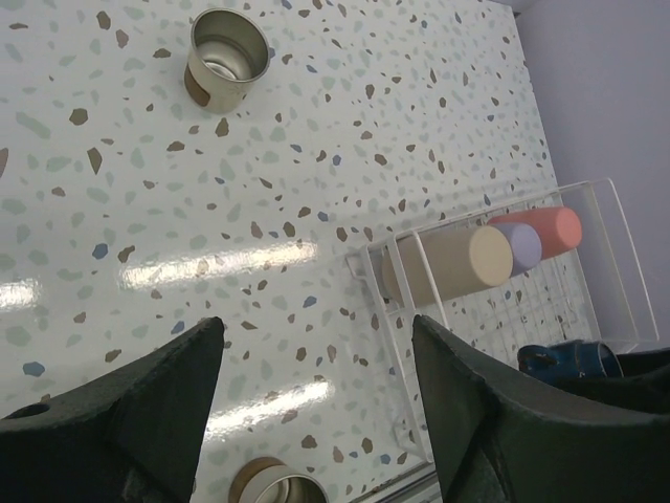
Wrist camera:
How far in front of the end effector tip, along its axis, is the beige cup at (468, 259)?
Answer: Around 17.0 centimeters.
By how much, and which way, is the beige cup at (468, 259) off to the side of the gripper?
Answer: Right: 12.8 centimeters.
